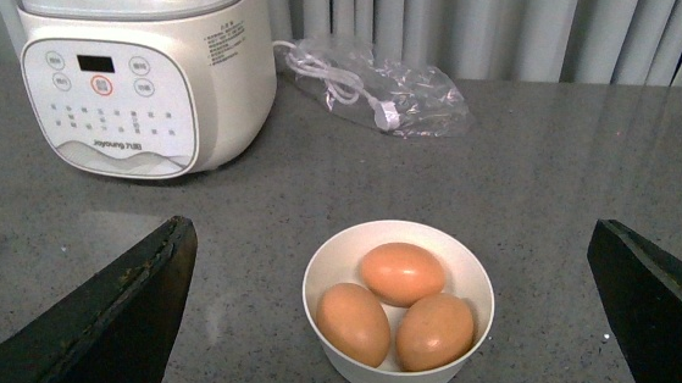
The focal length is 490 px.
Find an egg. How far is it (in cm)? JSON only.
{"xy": [402, 272], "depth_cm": 32.1}
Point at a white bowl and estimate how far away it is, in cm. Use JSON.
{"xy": [332, 266], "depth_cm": 33.3}
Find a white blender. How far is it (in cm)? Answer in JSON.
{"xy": [147, 56], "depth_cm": 37.4}
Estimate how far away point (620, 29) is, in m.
0.626
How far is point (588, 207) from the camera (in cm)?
43.9
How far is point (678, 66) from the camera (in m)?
0.663
